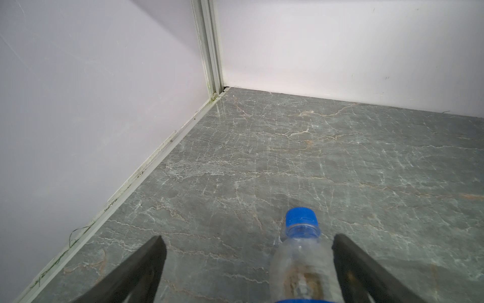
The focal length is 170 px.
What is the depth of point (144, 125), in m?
0.31
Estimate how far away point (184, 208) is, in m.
0.22
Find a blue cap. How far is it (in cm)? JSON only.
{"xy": [300, 215], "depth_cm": 16.2}
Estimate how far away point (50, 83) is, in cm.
19.2
